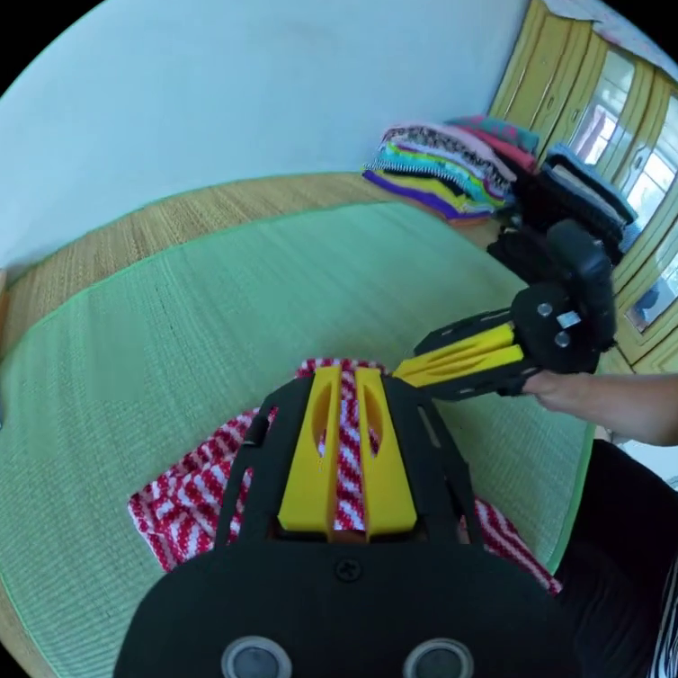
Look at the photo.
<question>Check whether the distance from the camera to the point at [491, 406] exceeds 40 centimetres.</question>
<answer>No.</answer>
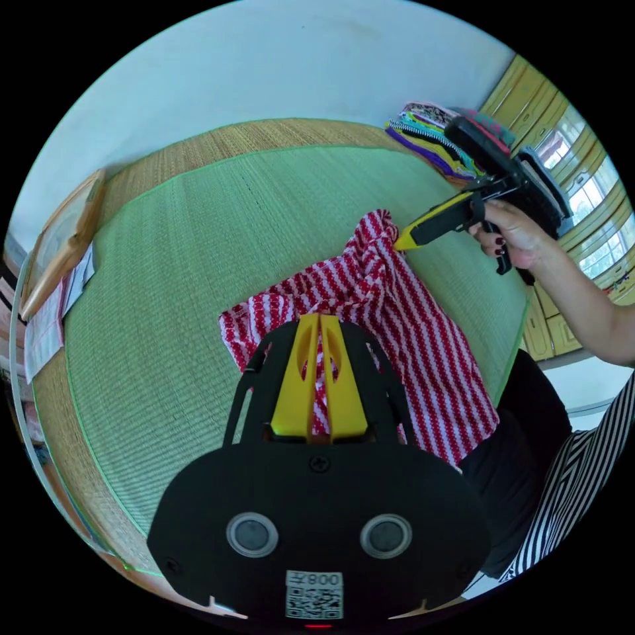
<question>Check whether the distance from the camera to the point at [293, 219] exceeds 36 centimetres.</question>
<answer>No.</answer>
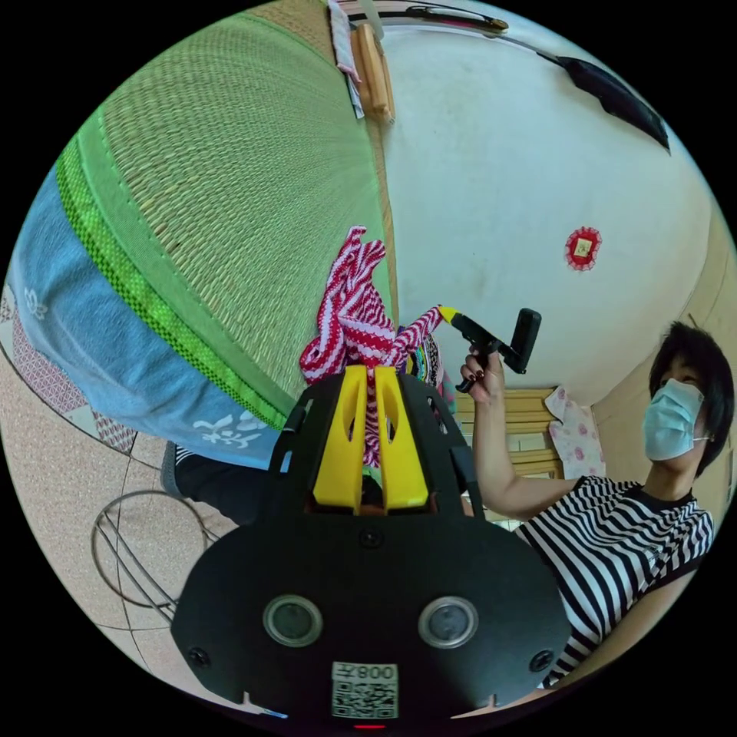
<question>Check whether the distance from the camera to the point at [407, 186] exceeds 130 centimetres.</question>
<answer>No.</answer>
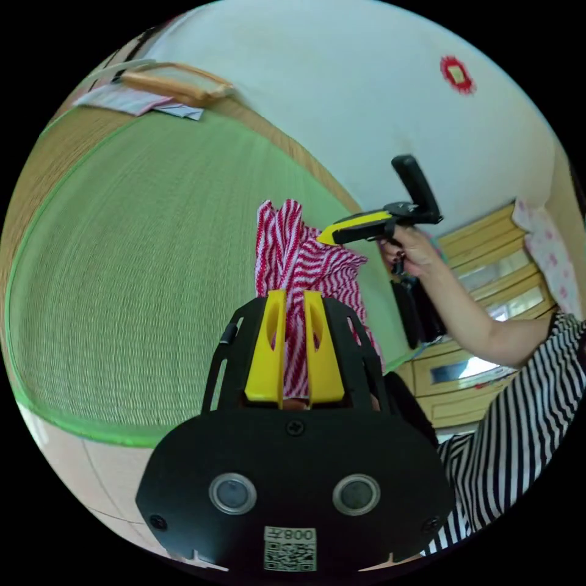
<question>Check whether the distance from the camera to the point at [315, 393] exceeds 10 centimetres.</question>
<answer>No.</answer>
